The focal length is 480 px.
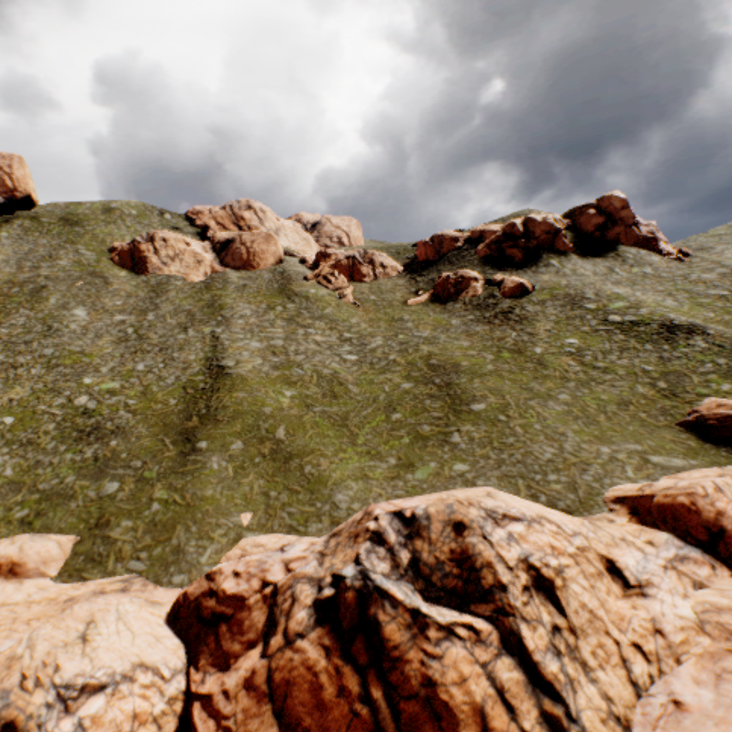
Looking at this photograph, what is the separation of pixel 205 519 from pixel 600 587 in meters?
20.9

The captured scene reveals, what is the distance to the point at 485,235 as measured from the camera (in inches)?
2632

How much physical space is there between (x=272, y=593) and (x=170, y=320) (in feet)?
139

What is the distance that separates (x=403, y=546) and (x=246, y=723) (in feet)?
26.3

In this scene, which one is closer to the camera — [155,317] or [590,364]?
[590,364]

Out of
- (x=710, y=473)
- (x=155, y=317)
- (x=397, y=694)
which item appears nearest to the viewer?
(x=397, y=694)

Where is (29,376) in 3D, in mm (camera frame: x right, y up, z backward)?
(-32135, -958, -44141)

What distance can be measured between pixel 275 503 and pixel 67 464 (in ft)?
55.8

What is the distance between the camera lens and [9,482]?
33.3 m

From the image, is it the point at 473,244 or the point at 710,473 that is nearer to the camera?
the point at 710,473

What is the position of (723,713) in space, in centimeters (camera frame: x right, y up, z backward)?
(1080, -1049, -1618)

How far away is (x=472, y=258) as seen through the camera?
6488 cm

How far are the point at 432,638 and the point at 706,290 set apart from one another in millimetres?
51984

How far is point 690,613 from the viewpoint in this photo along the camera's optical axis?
2049 centimetres

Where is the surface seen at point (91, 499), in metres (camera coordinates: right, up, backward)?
(-18.25, -8.79, -31.43)

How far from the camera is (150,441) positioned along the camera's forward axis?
3619 centimetres

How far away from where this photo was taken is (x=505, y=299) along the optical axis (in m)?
54.3

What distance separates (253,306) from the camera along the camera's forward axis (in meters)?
57.0

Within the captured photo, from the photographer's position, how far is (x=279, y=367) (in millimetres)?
44934

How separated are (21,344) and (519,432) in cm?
4877

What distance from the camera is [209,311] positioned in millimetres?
55899

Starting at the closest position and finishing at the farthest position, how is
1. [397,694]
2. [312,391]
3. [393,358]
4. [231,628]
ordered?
[397,694] → [231,628] → [312,391] → [393,358]

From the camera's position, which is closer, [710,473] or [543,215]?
[710,473]
